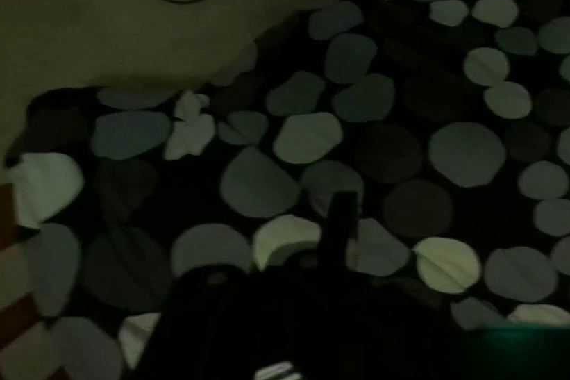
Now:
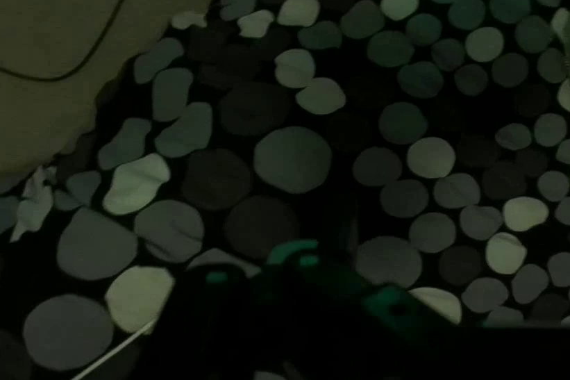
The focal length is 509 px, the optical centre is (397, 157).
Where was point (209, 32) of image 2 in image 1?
[392, 7]
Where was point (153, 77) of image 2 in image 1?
[331, 37]
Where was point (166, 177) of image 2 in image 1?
[339, 139]
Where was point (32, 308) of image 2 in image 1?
[186, 229]
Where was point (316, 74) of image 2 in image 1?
[508, 78]
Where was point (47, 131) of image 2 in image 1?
[158, 50]
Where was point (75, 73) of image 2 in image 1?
[199, 1]
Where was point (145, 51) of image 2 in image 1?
[320, 7]
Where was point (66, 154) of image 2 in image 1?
[220, 86]
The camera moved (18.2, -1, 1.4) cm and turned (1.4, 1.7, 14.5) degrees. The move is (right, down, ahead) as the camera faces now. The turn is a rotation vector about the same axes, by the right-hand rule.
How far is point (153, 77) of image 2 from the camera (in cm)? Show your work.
Match in image 1: (331, 37)
Lens distortion: small
With the camera's turn undone = (331, 37) rotated by (-1.4, -1.7, -14.5) degrees = (290, 72)
Disparity in x = 290 - 153 = 137 px
Pixels from centre = 290 - 397 = -107 px
Depth = (focal length × move right - pixels from centre × move ahead) / disparity = (509 × 18.2 - (-107) × 1.4) / 137 = (9263.8 - (-149.8)) / 137 = 9413.6 / 137 = 68.7 cm
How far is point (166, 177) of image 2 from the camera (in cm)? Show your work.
Match in image 1: (339, 139)
Lens distortion: small
With the camera's turn undone = (339, 139) rotated by (-1.4, -1.7, -14.5) degrees = (323, 168)
Disparity in x = 323 - 166 = 157 px
Pixels from centre = 323 - 397 = -74 px
Depth = (focal length × move right - pixels from centre × move ahead) / disparity = (509 × 18.2 - (-74) × 1.4) / 157 = (9263.8 - (-103.6)) / 157 = 9367.4 / 157 = 59.7 cm
